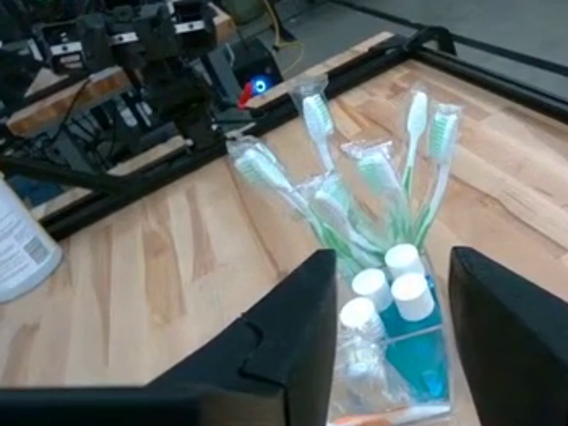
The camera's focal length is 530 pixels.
[request] gripper to the toothbrush at (417, 108): go left or go right?
[reply] right
[request] Measured only along the gripper's pointing direction, how far away from the fingertips is the toothbrush at (417, 108) in m? Just the number.
[reply] 0.281
